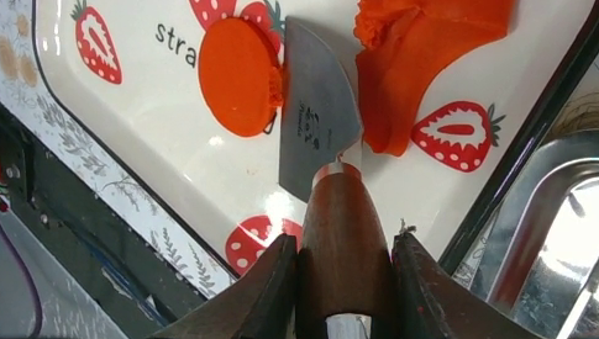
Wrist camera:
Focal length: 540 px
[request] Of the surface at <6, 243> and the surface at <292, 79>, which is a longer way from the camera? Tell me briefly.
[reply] Looks like the surface at <6, 243>.
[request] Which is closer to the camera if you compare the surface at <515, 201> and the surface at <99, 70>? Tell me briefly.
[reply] The surface at <515, 201> is closest.
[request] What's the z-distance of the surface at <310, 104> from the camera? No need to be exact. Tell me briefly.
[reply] Maybe 10 inches.
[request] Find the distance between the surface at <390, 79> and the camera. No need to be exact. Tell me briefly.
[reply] Approximately 9 inches.
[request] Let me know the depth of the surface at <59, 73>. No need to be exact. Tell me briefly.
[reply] About 17 inches from the camera.
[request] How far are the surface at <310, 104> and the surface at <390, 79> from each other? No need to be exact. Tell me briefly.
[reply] approx 2 inches
